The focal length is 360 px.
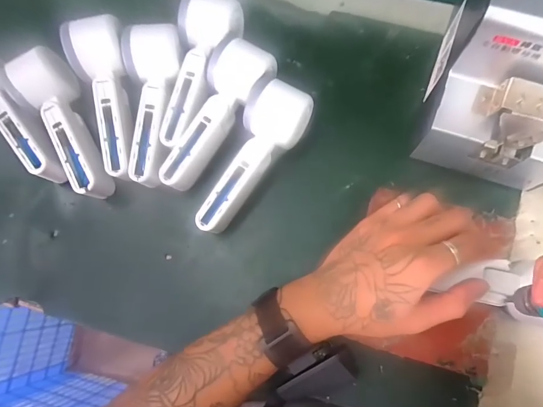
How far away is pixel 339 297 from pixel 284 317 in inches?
1.87

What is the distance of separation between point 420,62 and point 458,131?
0.131m

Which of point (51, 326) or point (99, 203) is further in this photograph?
point (51, 326)

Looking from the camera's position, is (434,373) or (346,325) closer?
(346,325)

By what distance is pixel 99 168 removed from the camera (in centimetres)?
38.0

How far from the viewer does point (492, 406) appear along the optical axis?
32.0 centimetres

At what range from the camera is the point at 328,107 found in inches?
15.47

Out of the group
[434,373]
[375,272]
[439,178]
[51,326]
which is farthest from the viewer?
[51,326]

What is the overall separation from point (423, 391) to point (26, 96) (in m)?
0.491

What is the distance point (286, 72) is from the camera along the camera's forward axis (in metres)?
0.412

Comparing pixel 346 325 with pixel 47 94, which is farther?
pixel 47 94

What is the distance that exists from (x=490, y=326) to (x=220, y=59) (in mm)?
347

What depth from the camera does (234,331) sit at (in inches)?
11.91

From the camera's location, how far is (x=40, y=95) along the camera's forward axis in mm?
392

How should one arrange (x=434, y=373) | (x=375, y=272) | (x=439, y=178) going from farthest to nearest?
(x=439, y=178)
(x=434, y=373)
(x=375, y=272)

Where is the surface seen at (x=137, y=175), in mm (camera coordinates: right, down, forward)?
(-131, -26, 367)

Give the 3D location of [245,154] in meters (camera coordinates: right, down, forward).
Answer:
(-0.024, -0.046, 0.355)

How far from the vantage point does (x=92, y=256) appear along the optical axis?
398 mm

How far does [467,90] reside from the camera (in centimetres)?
30.6

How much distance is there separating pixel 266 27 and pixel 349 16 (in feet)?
0.304

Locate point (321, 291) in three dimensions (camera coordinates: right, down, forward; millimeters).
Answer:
(42, 73, 294)

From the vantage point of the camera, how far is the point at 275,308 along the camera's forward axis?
0.298 metres

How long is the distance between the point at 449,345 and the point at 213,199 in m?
0.252
